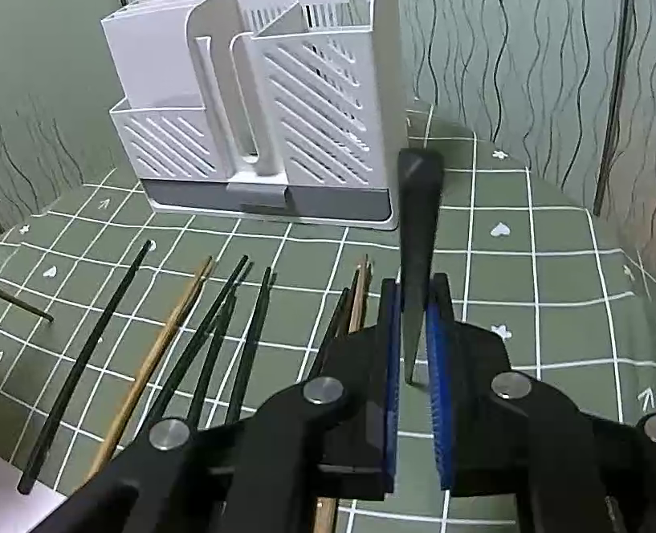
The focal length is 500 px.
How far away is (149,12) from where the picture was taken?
1.065 feet

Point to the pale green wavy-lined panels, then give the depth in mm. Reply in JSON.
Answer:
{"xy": [494, 1], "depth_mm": 519}

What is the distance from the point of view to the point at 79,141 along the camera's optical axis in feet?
2.882

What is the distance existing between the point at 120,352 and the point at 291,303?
135 mm

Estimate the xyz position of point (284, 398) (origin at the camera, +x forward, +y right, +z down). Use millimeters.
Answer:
(85, -8, 23)

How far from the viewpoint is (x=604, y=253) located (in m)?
0.323

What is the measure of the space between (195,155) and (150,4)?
13.1cm

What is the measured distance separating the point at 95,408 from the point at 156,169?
20.9 cm

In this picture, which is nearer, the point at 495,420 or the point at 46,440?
the point at 495,420

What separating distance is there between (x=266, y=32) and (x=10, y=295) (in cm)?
33.3

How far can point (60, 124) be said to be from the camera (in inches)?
32.39

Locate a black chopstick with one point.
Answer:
(419, 209)

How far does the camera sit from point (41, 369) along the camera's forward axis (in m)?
0.340

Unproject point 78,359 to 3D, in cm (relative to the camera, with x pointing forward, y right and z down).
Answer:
(34.2, -19.2, 7.8)

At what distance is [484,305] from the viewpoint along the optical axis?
32.0 cm

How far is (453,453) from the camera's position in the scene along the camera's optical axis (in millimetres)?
74

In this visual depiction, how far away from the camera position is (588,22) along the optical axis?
47.3cm

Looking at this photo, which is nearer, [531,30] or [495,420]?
[495,420]

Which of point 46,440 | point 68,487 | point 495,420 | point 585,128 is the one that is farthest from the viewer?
point 585,128
